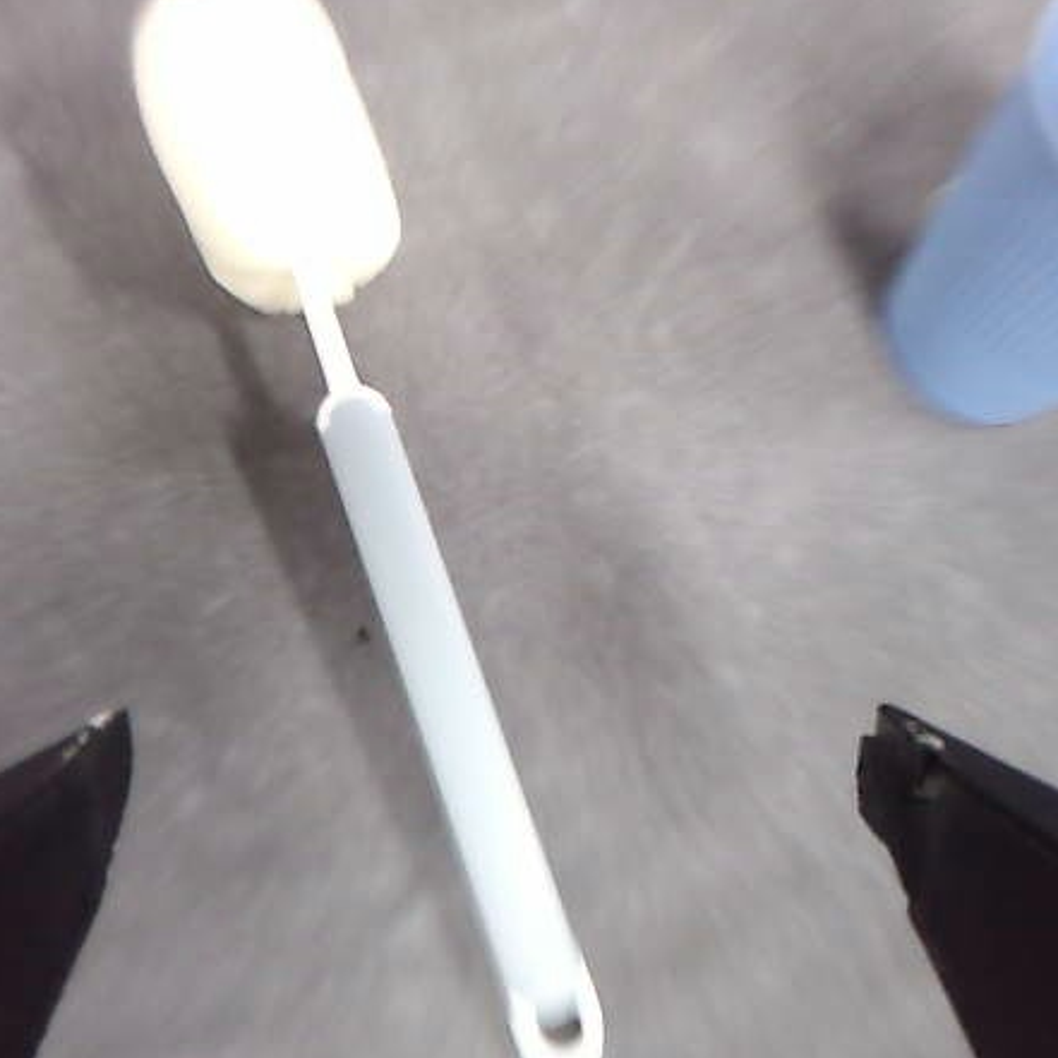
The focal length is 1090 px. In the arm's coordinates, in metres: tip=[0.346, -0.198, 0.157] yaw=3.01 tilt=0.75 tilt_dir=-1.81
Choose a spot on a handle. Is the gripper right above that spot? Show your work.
Handle: pixel (550, 994)
Going straight down, the gripper lands at: (447, 860)
Offset right in the picture ≈ 0.023 m
Offset up in the picture ≈ -0.029 m
Picture right, in the arm's axes = (cos(yaw), sin(yaw)) = (cos(3.01), sin(3.01)) = (-0.991, 0.131)
Picture up, in the arm's axes = (-sin(yaw), cos(yaw)) = (-0.131, -0.991)
Move = offset right × picture right + offset up × picture up = 0.023 × (-0.991, 0.131) + (-0.029) × (-0.131, -0.991) = (-0.019, 0.032) m
Target = tip + move = (0.346, -0.198) + (-0.019, 0.032) = (0.327, -0.166) m
Distance to move = √((-0.019)² + 0.032²) = 0.037 m
Lined up (within 0.02 m)? 0.037 ≥ 0.02, so no
